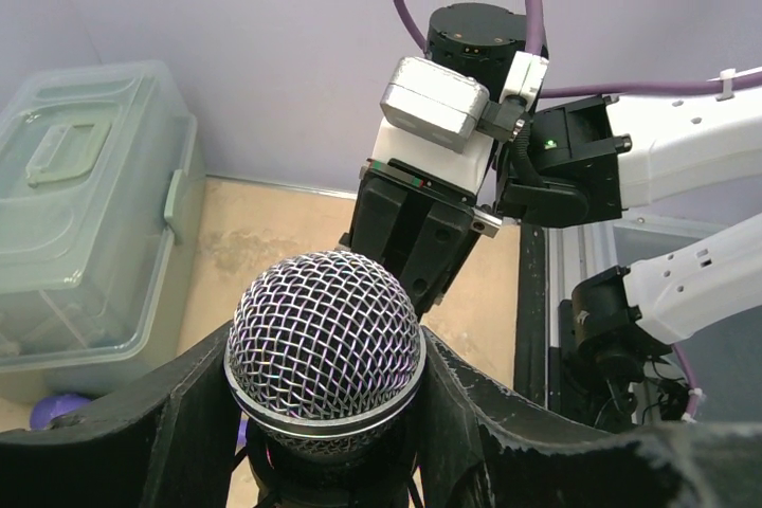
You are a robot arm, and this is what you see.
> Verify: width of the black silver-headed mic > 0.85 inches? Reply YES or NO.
YES
